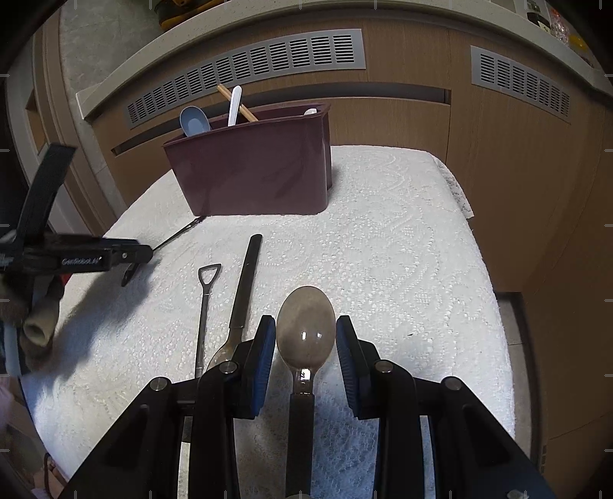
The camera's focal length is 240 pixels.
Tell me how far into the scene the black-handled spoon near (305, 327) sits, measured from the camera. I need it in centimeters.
The depth is 12 cm.
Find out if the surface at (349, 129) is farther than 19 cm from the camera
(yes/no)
Yes
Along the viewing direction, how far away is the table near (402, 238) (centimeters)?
20 cm.
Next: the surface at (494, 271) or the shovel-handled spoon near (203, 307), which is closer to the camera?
That's the shovel-handled spoon near (203, 307).
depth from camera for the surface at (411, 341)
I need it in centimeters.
The depth is 13 cm.
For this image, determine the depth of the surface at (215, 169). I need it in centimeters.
That's 23 cm.
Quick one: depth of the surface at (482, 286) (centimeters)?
The surface at (482, 286) sits about 15 cm away.
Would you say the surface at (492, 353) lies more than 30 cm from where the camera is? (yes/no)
No
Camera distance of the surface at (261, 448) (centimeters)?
Roughly 10 cm from the viewpoint.
